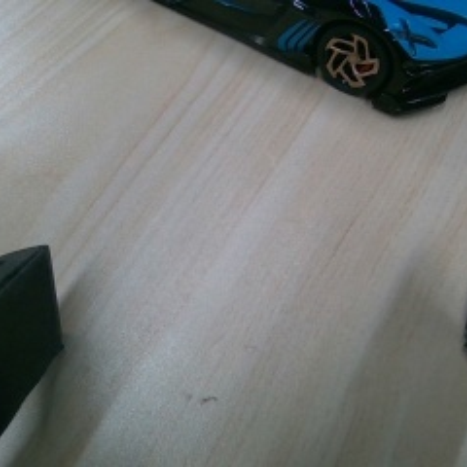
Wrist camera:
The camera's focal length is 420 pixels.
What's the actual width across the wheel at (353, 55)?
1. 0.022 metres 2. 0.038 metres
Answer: 1. 0.022 metres
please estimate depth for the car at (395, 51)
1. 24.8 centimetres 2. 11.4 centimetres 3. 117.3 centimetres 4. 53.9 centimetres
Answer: 2. 11.4 centimetres
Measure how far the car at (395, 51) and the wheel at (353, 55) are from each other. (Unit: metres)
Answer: 0.012 metres
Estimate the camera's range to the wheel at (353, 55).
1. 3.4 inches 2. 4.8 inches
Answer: 2. 4.8 inches
